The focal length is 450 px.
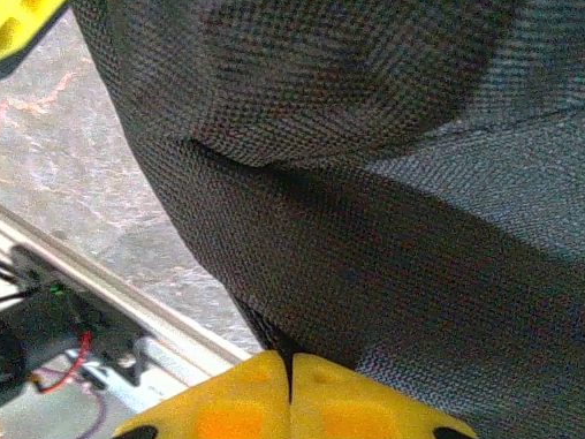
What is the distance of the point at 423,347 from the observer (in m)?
0.098

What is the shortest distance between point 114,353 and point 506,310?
39.0 cm

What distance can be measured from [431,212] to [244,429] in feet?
0.186

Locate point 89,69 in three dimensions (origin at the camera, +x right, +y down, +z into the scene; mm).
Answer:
(-141, -104, 308)

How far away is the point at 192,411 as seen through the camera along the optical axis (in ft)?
0.226

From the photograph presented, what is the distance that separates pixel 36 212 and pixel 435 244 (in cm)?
43.2

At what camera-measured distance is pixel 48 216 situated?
418mm

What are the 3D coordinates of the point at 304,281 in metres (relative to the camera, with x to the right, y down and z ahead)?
(0.003, 0.013, 0.096)

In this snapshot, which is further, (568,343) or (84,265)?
(84,265)

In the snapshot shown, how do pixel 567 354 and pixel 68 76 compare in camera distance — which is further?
pixel 68 76

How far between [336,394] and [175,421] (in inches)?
1.00

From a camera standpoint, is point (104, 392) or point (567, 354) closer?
point (567, 354)

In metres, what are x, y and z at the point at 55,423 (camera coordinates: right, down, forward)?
(-0.319, 0.275, 0.611)

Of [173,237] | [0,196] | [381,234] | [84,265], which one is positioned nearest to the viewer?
[381,234]

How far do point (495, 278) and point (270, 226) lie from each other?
5.1cm

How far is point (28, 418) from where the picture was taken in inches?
26.66

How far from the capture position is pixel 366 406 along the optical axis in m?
0.072

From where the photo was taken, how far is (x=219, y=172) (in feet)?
0.297

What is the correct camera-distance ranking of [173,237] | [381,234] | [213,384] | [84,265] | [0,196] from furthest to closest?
[0,196]
[84,265]
[173,237]
[381,234]
[213,384]

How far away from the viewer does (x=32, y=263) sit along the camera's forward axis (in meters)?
0.452

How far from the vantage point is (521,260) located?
98 mm

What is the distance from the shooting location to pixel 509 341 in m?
0.099

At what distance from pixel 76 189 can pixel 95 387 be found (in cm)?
23.9
